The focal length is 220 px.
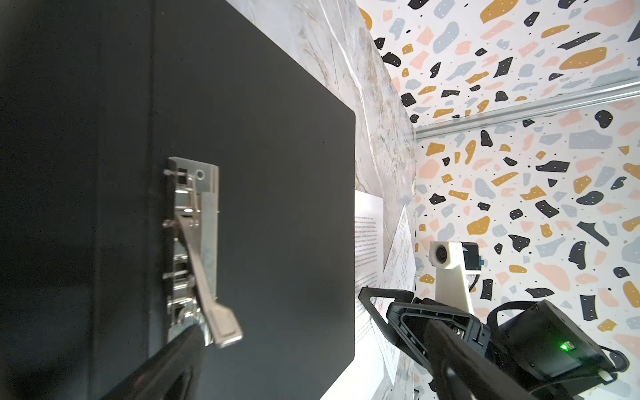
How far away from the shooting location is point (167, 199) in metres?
0.114

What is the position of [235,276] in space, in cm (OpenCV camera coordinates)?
(-5.3, 4.0, 14.7)

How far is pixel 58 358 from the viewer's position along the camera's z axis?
0.271 ft

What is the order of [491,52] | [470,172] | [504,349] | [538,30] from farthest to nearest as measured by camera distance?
[470,172] → [491,52] → [538,30] → [504,349]

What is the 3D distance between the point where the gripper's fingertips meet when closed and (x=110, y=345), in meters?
0.087

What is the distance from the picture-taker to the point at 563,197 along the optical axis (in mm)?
545

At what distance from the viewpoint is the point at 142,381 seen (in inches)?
2.48

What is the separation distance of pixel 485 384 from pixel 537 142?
0.767 metres

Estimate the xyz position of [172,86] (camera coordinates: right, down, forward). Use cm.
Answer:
(-7.6, -6.2, 11.8)

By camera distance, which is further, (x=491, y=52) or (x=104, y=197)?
(x=491, y=52)

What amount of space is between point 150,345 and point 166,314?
0.014 meters

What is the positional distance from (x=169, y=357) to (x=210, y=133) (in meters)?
0.109

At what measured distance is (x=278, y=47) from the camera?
0.186 metres

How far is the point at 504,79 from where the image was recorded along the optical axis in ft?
1.650

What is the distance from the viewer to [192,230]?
12.3 cm

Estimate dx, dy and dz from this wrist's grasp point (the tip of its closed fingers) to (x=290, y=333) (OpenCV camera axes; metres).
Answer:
(-0.021, 0.047, 0.097)

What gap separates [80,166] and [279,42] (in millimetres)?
169

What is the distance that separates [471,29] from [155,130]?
526mm

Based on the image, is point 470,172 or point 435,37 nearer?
point 435,37

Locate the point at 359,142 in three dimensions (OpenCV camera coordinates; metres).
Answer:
(0.064, -0.093, 0.327)

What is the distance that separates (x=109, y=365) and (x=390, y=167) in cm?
45.4

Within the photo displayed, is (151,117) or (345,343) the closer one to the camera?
(151,117)

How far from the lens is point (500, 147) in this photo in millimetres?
618

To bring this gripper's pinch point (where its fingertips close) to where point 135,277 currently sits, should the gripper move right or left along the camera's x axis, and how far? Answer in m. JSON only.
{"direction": "left", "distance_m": 0.082}

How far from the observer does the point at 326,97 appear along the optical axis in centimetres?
24.9

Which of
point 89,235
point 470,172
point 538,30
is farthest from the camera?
point 470,172

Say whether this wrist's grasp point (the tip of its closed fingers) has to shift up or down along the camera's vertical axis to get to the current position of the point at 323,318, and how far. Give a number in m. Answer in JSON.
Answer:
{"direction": "down", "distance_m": 0.055}
